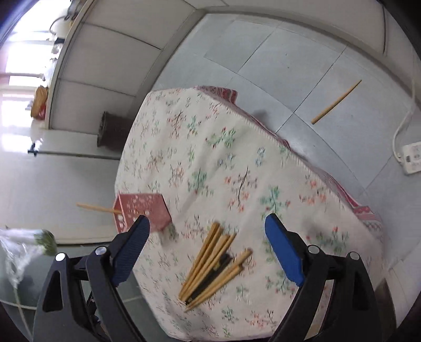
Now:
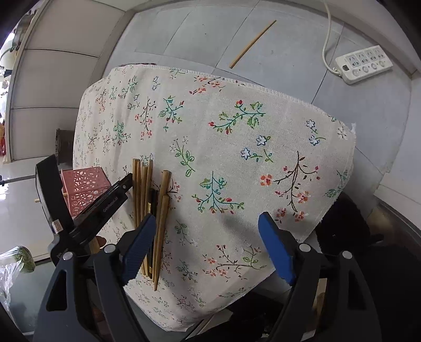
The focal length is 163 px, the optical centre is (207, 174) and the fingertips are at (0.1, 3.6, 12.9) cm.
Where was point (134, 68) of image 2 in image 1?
[232, 117]
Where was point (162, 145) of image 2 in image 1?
[253, 228]
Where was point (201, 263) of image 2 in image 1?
[246, 315]
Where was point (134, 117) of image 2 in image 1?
[224, 178]
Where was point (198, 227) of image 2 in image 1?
[259, 296]
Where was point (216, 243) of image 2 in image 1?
[267, 308]
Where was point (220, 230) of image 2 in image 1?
[276, 303]
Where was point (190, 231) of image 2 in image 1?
[249, 295]
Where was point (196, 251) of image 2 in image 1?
[247, 307]
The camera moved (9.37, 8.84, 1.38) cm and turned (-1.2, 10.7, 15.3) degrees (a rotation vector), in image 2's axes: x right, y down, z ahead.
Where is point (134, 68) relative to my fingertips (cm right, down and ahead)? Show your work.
Same point in image 1: (232, 117)
Lens distortion: too large to triangulate
Estimated depth ~ 21.0 cm
Right of the camera ~ -12.3 cm
Down from the camera ~ -17.7 cm
Offset = (right, down, depth) - fingertips = (-12.3, -17.7, 21.0) - (0.1, 3.6, 12.9) = (-12.4, -21.3, 8.1) cm
Between the fingers? no
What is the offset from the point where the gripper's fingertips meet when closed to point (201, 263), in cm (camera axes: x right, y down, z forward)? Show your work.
Same point in image 1: (246, 315)
Lens distortion: too large to triangulate
Estimated depth ~ 18.5 cm
Right of the camera ~ -0.8 cm
Down from the camera ~ 11.5 cm
Offset = (right, down, depth) - fingertips = (-0.8, 11.5, 18.5) - (0.1, 3.6, 12.9) = (-0.9, 7.9, 5.6) cm
Between the fingers? no
